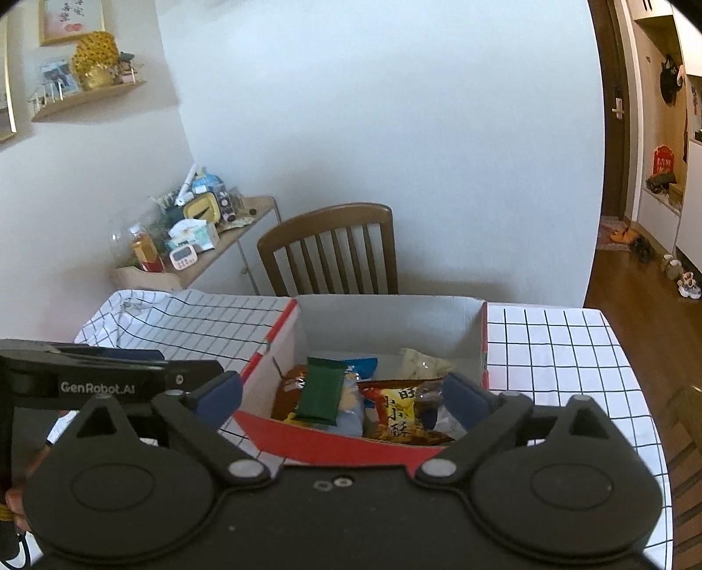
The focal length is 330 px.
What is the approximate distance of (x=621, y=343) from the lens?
123.6 centimetres

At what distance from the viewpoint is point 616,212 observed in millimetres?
2103

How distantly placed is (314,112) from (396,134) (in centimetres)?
30.2

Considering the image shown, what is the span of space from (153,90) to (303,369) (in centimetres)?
128.4

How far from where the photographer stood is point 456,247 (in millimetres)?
1190

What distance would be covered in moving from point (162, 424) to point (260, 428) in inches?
11.37

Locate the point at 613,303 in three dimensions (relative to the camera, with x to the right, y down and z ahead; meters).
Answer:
(1.596, 0.027, 1.457)

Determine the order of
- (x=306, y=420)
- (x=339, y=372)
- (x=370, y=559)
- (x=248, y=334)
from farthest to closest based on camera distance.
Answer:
(x=248, y=334) → (x=339, y=372) → (x=306, y=420) → (x=370, y=559)

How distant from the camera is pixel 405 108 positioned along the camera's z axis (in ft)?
3.080

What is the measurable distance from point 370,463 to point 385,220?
2.822 ft

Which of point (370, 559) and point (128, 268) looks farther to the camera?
point (128, 268)

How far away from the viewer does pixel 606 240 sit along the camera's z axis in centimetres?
190.9

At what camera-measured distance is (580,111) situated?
2.416ft

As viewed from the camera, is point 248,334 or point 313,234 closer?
point 248,334

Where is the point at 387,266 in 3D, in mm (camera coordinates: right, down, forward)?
(151, -115, 1149)

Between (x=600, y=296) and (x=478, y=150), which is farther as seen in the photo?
(x=600, y=296)

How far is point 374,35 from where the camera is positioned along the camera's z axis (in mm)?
802

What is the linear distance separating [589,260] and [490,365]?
39.48 inches

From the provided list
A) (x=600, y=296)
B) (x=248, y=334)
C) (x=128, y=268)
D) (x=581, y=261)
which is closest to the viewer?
(x=248, y=334)

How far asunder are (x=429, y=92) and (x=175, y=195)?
99.6cm

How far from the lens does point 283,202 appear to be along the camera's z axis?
1276 mm

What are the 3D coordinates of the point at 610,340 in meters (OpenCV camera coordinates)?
(0.437, 0.067, 0.402)

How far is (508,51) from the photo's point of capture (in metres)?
0.709
